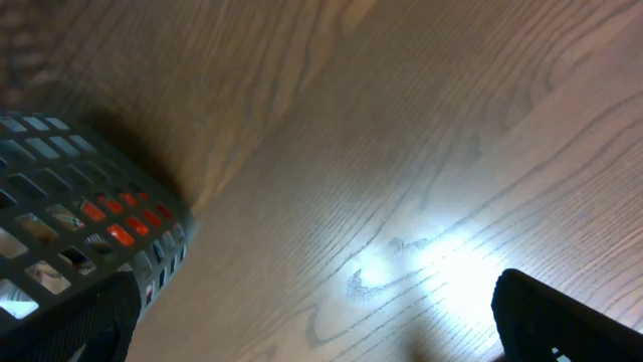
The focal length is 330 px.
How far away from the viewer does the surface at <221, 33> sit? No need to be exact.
About 13 inches.

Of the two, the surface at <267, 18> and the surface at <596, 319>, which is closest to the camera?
The surface at <596, 319>.

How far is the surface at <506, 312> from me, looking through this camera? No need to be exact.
About 4 inches.

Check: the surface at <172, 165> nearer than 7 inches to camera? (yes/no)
No.

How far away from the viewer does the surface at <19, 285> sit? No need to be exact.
About 7 inches.

